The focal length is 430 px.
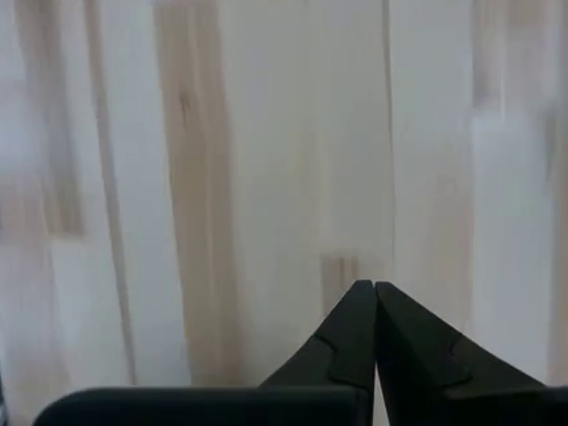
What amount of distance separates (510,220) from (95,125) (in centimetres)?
24.9

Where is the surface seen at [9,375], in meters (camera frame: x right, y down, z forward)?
(-0.187, 0.112, 0.311)

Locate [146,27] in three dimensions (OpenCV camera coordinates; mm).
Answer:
(-78, -107, 260)

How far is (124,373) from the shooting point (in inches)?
11.46

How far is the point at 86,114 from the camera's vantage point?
275 mm

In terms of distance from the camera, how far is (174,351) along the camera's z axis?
281 mm

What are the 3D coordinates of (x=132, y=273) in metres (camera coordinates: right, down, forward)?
(-0.094, 0.038, 0.281)

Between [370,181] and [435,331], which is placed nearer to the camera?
[435,331]

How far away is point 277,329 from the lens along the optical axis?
0.263 meters

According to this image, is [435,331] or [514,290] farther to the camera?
[514,290]

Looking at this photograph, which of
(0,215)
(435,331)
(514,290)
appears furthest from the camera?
(0,215)

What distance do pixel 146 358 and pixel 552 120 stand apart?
28.0cm

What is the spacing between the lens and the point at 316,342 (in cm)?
7.2

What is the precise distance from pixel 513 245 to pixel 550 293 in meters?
0.034

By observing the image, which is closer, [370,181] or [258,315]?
[370,181]

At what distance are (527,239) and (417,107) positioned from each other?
0.312 ft

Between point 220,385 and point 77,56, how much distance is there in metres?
0.219

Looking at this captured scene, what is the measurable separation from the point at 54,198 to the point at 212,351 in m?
0.138

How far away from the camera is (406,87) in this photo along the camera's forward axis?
0.230 m

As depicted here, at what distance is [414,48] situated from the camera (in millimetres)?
227

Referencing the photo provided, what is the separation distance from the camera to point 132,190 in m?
0.274

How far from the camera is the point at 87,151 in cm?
27.8

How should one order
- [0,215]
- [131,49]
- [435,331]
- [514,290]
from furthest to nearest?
[0,215] → [131,49] → [514,290] → [435,331]
